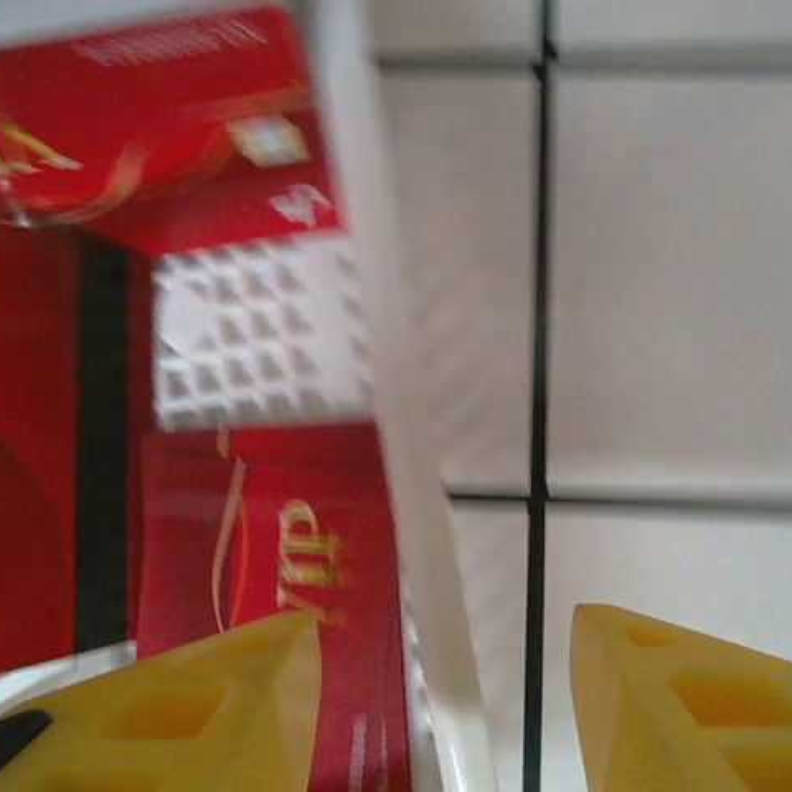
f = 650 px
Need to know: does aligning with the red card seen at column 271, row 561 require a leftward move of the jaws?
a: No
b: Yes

b: Yes

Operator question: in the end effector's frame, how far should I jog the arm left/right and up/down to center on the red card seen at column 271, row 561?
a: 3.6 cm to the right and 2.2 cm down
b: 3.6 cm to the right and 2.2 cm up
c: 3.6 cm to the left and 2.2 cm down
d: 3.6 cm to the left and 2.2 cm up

c: 3.6 cm to the left and 2.2 cm down

